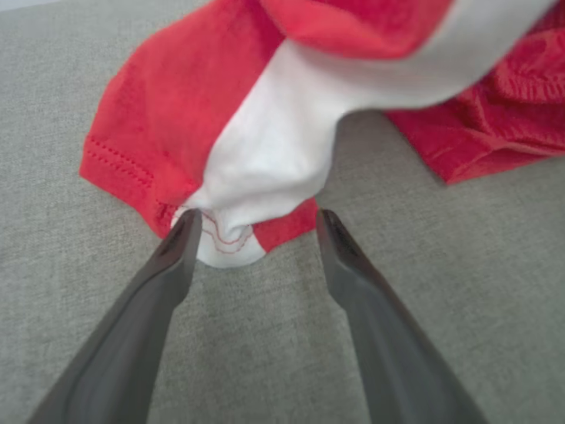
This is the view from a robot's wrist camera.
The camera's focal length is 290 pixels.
In terms of distance to the camera, between pixel 120,234 and pixel 154,101 the larger belongs to pixel 120,234.
Pixel 376,323 sits 6.9 cm from the camera.
From where the picture was taken, pixel 372,278 is about 7.7 cm away.
The depth of pixel 97,301 is 8.9 cm.
Taking depth into account, pixel 120,234 and pixel 14,249 are 3.8 cm apart.
Pixel 372,278 and pixel 154,101 are 7.5 cm apart.
